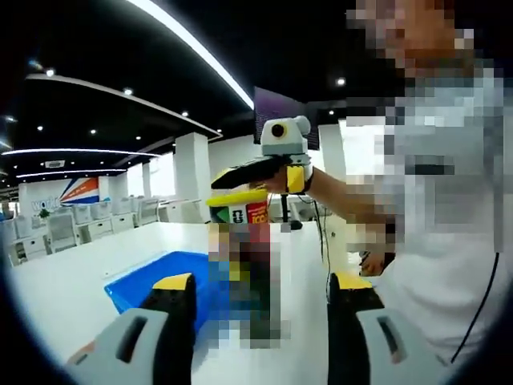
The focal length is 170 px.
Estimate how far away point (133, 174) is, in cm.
504.5
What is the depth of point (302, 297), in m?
0.272
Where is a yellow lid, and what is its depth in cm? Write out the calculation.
Pixel: (253, 196)
Opposite edges: (206, 202), (267, 194)
Size in the image = √((267 − 206)² + (202 − 194)²) = 62 px
True size ≈ 6.3 cm
Depth = focal length × true size / size in the image = 170 × 6.3 / 62 = 17.3 cm
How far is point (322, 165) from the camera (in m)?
4.358
